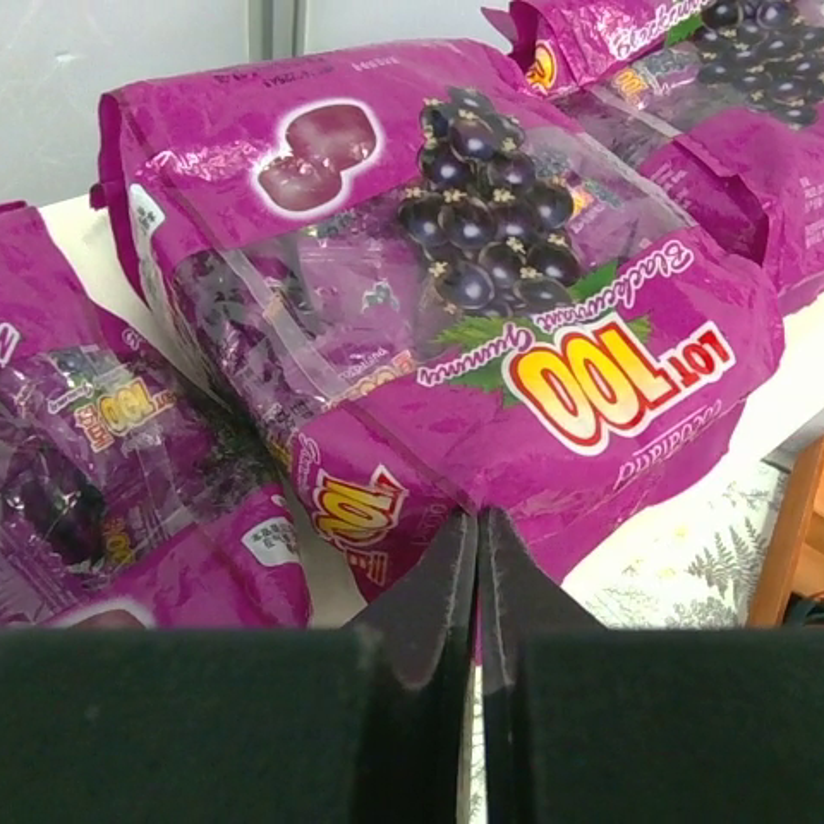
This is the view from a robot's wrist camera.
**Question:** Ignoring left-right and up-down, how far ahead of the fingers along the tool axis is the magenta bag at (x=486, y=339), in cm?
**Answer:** 4.2 cm from the fingertips.

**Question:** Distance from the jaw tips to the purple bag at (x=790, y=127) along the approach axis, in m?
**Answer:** About 0.149 m along the axis.

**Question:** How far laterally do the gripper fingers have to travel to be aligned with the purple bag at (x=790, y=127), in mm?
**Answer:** Probably 101 mm to the right.

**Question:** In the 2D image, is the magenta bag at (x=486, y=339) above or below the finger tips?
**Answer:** In the 2D image, the magenta bag at (x=486, y=339) is above the finger tips.

